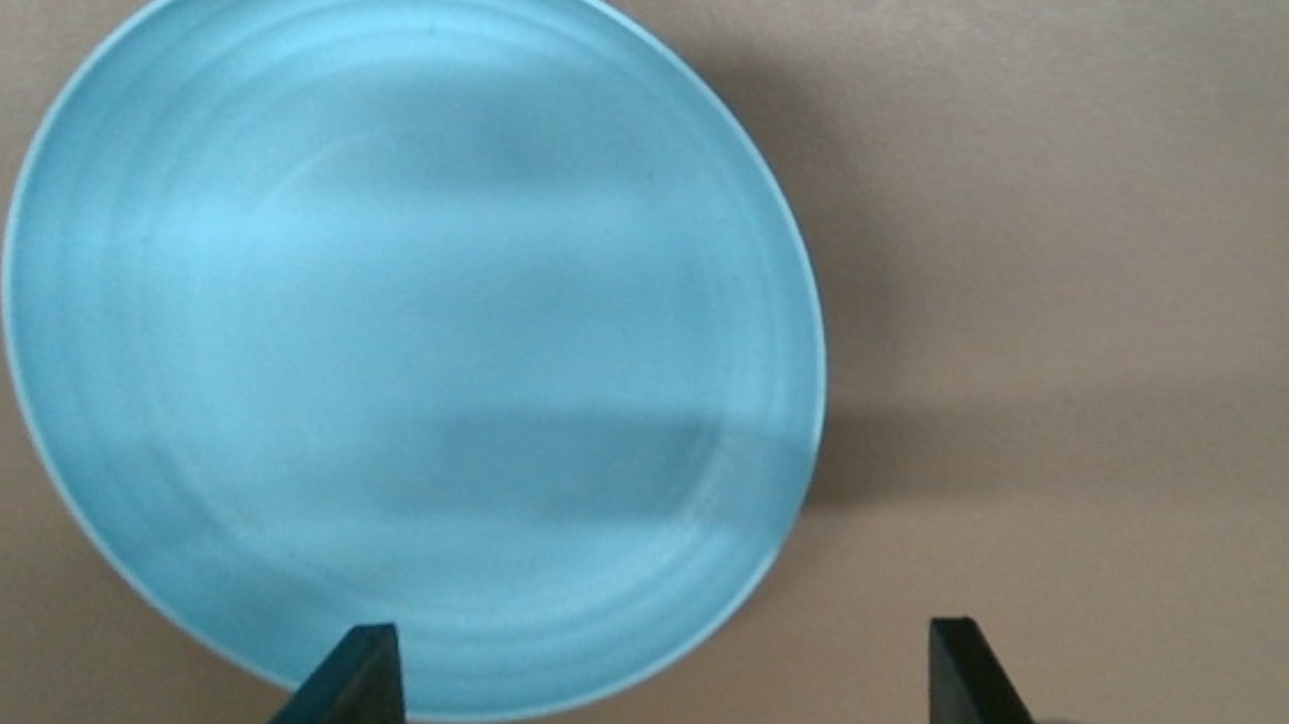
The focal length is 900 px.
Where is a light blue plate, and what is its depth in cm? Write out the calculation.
Position in the image: (410, 301)
Opposite edges: (10, 223), (820, 428)
Span in the image = √((820 - 10)² + (428 - 223)²) = 836 px
Real span ≈ 20.1 cm
Depth = focal length × real span / span in the image = 900 × 20.1 / 836 = 21.6 cm
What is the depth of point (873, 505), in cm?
24.7
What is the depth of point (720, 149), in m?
0.213
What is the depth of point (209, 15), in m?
0.205
